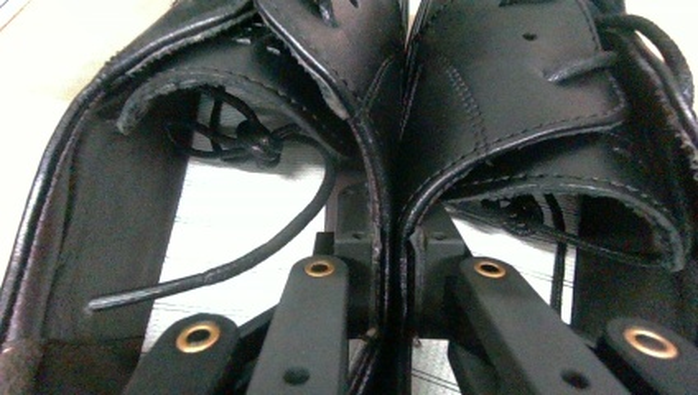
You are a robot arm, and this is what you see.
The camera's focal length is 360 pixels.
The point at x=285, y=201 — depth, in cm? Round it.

20 centimeters

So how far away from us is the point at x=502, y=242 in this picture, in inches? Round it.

7 inches

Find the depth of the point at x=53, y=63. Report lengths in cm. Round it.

27 centimeters

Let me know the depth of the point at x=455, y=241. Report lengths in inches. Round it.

3 inches

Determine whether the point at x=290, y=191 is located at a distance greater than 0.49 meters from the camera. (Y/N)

N

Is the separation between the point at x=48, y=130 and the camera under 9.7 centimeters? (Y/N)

N

